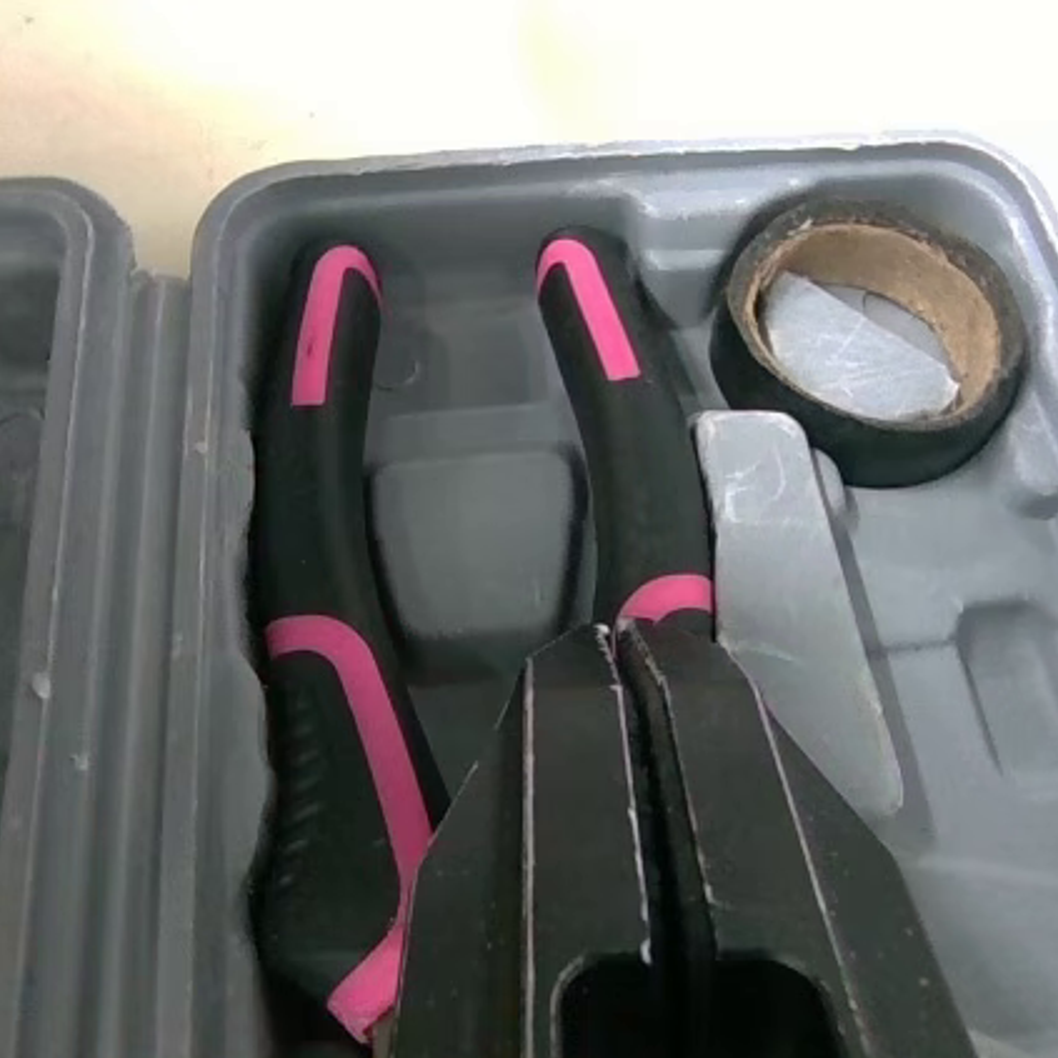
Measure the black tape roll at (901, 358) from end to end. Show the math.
Real span ≈ 4.1 cm
Endpoints: (741, 253), (998, 421)
Span in the image = √((998 - 741)² + (421 - 253)²) = 307 px
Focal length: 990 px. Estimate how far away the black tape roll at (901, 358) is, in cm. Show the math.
Depth = focal length × real span / span in the image = 990 × 4.1 / 307 = 13.2 cm
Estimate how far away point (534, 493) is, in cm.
13.1
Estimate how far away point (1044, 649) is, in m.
0.126
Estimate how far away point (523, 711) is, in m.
0.079
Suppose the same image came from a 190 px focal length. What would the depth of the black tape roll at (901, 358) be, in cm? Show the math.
Depth = focal length × real span / span in the image = 190 × 4.1 / 307 = 2.5 cm
